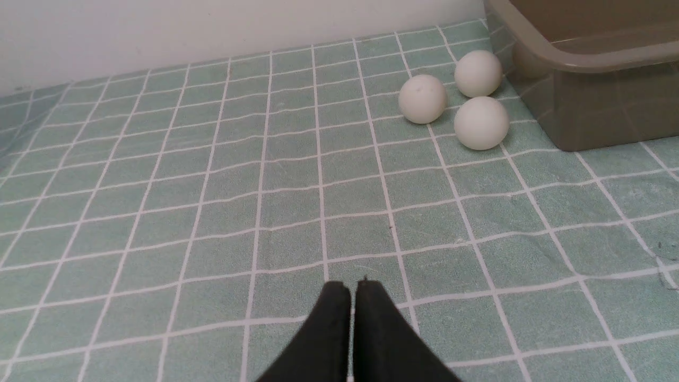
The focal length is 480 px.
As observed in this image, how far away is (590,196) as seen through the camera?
319 mm

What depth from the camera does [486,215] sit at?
31.8 cm

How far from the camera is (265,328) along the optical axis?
10.75 inches

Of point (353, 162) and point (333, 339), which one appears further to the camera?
point (353, 162)

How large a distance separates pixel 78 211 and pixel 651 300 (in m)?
0.388

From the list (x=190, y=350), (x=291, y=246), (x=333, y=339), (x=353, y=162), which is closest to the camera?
(x=333, y=339)

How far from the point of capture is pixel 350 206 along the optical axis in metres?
0.341

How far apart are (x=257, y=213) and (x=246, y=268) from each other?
0.168 ft

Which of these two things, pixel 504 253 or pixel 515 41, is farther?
pixel 515 41

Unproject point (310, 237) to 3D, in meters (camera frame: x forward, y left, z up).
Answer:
(0.323, 0.022, -0.028)

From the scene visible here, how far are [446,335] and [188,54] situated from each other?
17.37 inches

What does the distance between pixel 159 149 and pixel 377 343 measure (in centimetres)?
38.4

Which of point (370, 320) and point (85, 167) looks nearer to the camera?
point (370, 320)

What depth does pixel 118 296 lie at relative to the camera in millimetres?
304

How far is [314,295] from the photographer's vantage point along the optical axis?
287 mm

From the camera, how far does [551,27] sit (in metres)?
0.459

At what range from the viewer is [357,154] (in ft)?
1.264

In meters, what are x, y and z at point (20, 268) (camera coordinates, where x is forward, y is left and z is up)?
(0.333, 0.222, -0.050)

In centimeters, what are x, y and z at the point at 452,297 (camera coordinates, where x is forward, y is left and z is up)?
(27.4, -6.3, -5.8)

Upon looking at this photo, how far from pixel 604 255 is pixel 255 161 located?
260 millimetres

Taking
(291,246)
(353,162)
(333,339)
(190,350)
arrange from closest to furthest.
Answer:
(333,339)
(190,350)
(291,246)
(353,162)

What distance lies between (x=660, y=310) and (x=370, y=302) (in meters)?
0.223

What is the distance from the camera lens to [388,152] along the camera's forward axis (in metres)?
0.384
